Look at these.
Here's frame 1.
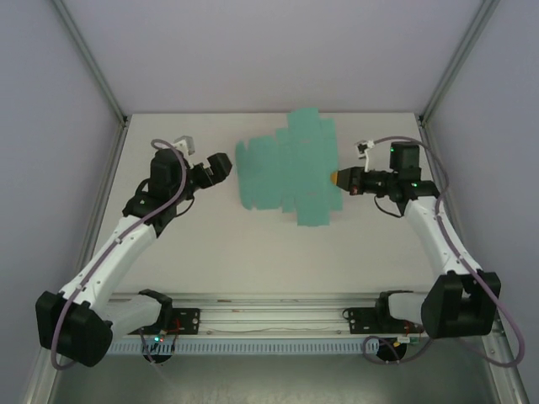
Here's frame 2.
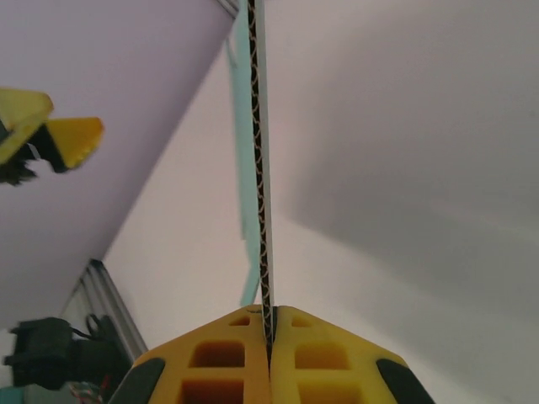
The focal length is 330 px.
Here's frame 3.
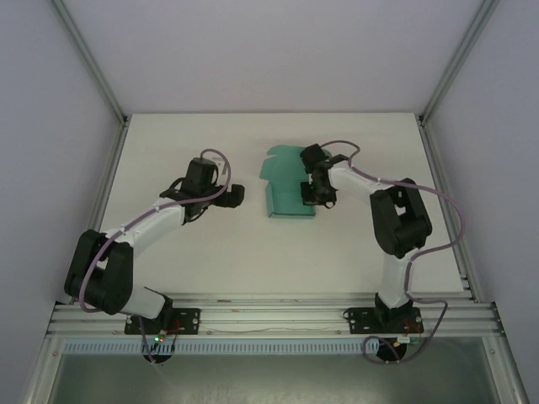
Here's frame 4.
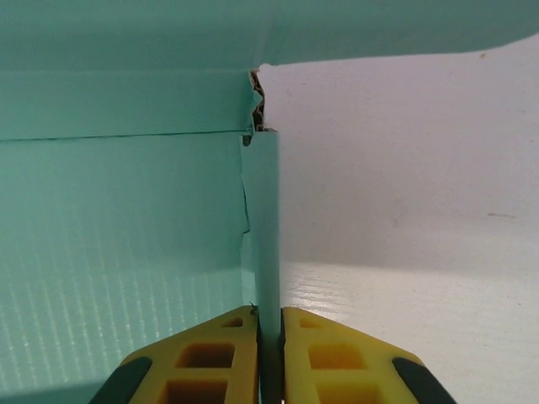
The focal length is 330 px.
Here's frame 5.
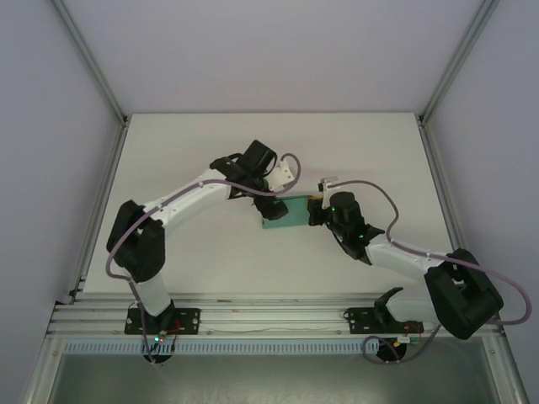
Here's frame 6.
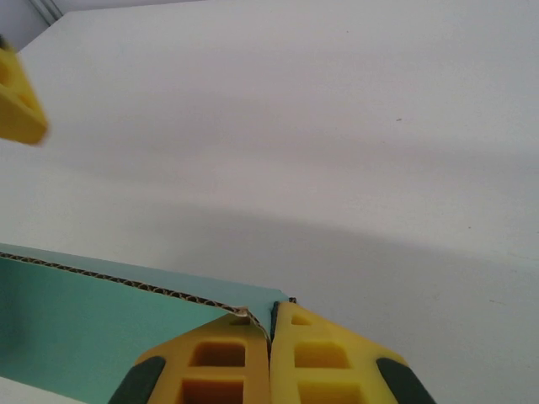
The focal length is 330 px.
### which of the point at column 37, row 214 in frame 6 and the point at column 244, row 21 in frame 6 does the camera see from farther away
the point at column 244, row 21 in frame 6

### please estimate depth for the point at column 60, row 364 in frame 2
45.8 centimetres

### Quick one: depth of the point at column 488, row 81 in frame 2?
31.4 centimetres

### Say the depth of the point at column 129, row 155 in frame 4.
10.2 centimetres

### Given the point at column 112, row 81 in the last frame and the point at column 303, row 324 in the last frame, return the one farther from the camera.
the point at column 112, row 81 in the last frame

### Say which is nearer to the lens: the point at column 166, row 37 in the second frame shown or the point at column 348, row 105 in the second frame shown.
the point at column 348, row 105 in the second frame shown

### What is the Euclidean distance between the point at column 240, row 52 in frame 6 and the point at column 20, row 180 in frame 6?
29.8 centimetres

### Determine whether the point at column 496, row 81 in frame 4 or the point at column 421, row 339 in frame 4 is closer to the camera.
the point at column 496, row 81 in frame 4

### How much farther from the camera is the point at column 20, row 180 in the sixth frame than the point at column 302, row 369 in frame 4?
30.7 centimetres

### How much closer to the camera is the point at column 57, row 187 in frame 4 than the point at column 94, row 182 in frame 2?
60.8 centimetres

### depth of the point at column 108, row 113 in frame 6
40.3 centimetres

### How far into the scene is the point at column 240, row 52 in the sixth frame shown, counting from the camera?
41.2 centimetres

